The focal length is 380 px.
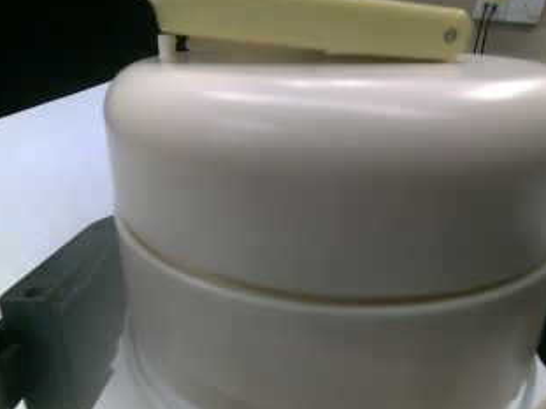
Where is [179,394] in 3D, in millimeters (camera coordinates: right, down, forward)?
(-17, 35, 71)

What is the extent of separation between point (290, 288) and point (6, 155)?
33.6 cm

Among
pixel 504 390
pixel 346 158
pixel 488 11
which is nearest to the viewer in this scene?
pixel 346 158

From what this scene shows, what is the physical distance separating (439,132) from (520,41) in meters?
1.324

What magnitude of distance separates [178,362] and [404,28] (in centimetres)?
6.8

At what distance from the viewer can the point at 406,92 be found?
0.048 m

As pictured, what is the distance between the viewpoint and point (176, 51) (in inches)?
2.53

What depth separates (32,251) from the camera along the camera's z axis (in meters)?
0.208

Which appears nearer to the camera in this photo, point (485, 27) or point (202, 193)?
point (202, 193)

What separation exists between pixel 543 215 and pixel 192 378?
0.204ft

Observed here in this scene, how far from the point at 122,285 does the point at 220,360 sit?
2.9 centimetres

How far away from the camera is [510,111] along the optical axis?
0.047m

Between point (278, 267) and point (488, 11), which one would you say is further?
point (488, 11)

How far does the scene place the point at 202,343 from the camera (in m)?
0.062

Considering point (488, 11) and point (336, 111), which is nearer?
point (336, 111)

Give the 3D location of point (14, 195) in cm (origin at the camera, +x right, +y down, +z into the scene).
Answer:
(-17.1, -0.6, 25.5)

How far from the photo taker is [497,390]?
0.218 ft

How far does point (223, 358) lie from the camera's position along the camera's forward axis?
61mm

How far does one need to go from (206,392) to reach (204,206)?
0.037 metres

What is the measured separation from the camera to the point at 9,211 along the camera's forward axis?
0.240 metres

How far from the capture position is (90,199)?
24.7cm

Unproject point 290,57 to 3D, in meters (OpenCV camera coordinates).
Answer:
(0.003, -0.024, 0.063)

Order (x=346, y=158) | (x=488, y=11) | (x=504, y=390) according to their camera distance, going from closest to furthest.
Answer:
(x=346, y=158) < (x=504, y=390) < (x=488, y=11)
